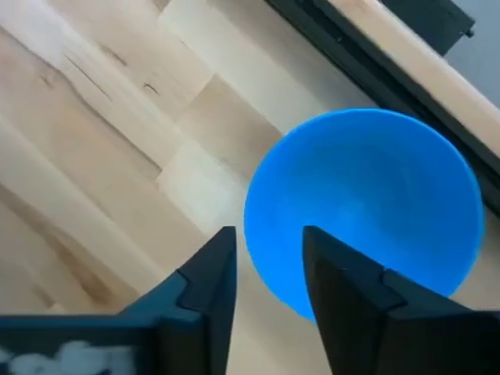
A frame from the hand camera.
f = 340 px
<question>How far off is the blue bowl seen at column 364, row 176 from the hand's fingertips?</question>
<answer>122 mm.</answer>
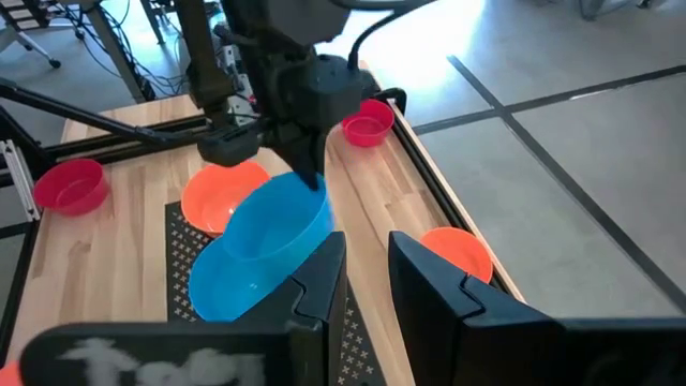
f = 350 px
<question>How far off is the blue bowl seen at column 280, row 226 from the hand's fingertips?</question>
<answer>302 mm.</answer>
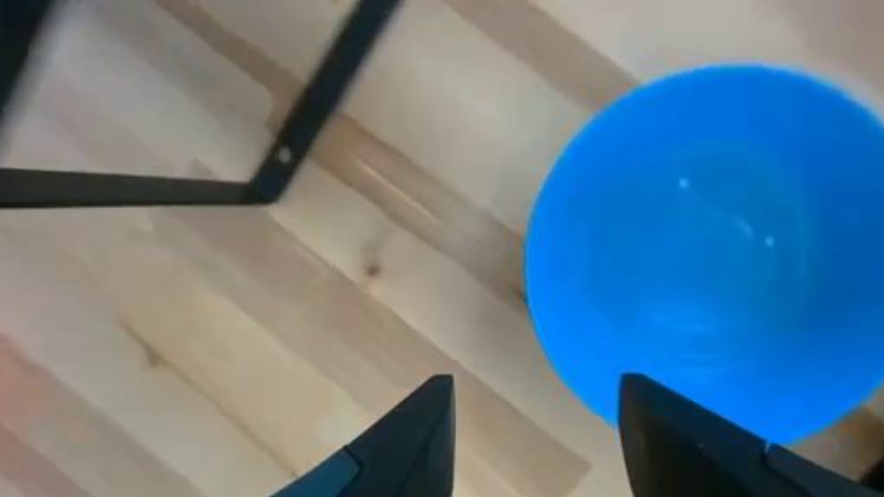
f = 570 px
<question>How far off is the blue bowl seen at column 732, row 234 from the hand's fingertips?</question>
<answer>134 mm.</answer>
